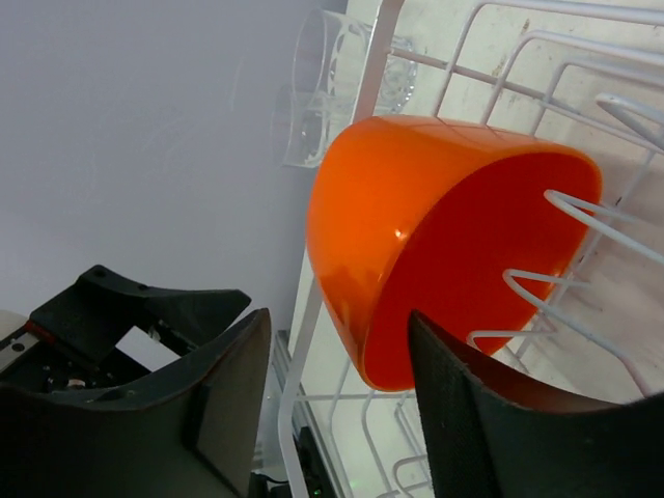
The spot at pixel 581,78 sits 208 mm from the camera.
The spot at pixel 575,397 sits 70 mm from the camera.
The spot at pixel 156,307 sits 280 mm from the camera.
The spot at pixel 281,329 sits 737 mm from the camera.
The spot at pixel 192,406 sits 75 mm from the camera.
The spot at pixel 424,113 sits 338 mm from the camera.
